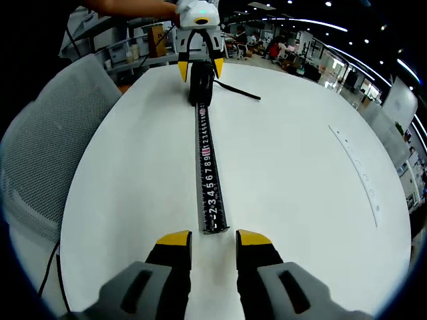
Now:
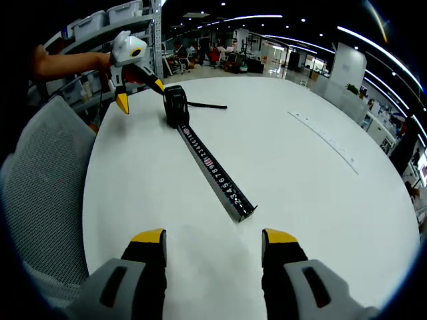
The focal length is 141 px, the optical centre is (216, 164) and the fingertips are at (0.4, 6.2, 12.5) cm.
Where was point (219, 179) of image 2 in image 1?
[207, 175]
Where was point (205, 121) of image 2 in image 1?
[231, 106]
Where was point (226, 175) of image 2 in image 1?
[216, 173]
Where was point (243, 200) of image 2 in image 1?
[219, 212]
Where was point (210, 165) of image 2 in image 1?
[206, 156]
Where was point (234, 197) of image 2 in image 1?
[212, 204]
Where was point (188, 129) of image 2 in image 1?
[205, 110]
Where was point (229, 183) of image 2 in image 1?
[215, 185]
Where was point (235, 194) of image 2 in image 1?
[215, 200]
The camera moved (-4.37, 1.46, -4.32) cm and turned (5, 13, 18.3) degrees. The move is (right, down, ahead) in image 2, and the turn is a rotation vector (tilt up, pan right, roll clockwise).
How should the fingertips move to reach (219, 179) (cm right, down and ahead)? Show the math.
In image 1: (207, 175)
Lens distortion: small
With the camera's turn undone = (207, 175) rotated by (-5, -13, -18.3) degrees = (180, 196)
Parallax in x = 180 - 219 = -39 px
Pixels from centre = 180 - 216 = -36 px
Depth = (focal length * move right - pixels from centre * move ahead) / parallax = (141 * (-4.37) - (-36) * (-4.32)) / (-39) = (-616.17 - 155.52) / (-39) = -771.69 / (-39) = 19.8 cm
Right of the camera = (x - centre x) * depth / focal length = (219 - 216) * 19.8 / 141 = 0.4 cm
Down from the camera = (y - centre y) * depth / focal length = (179 - 164) * 19.8 / 141 = 2.1 cm
From the fingertips = (right, down, depth) - fingertips = (0.4, 2.1, 19.8) - (0.4, 6.2, 12.5) = (0.0, -4.1, 7.3) cm
Would the fingertips close on that exact spot? no
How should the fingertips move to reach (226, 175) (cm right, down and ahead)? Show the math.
In image 1: (216, 173)
Lens distortion: small
With the camera's turn undone = (216, 173) rotated by (-5, -13, -18.3) degrees = (189, 190)
Parallax in x = 189 - 226 = -37 px
Pixels from centre = 189 - 216 = -27 px
Depth = (focal length * move right - pixels from centre * move ahead) / parallax = (141 * (-4.37) - (-27) * (-4.32)) / (-37) = (-616.17 - 116.64) / (-37) = -732.81 / (-37) = 19.8 cm
Right of the camera = (x - centre x) * depth / focal length = (226 - 216) * 19.8 / 141 = 1.4 cm
Down from the camera = (y - centre y) * depth / focal length = (175 - 164) * 19.8 / 141 = 1.5 cm
From the fingertips = (right, down, depth) - fingertips = (1.4, 1.5, 19.8) - (0.4, 6.2, 12.5) = (1.0, -4.7, 7.3) cm
Would the fingertips close on that exact spot? no
